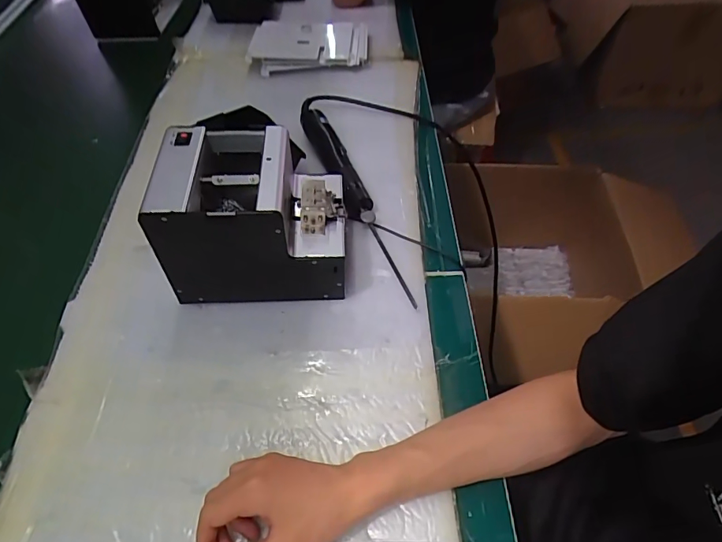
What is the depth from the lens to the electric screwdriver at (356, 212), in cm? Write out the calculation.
Edges: (306, 100), (414, 308)
Physical span across the line of sight ≈ 29.8 cm
Apparent span = √((414 - 306)² + (308 - 100)²) = 234 px
Focal length ≈ 470 px
Distance = focal length × physical span / apparent span = 470 × 29.8 / 234 = 59.9 cm
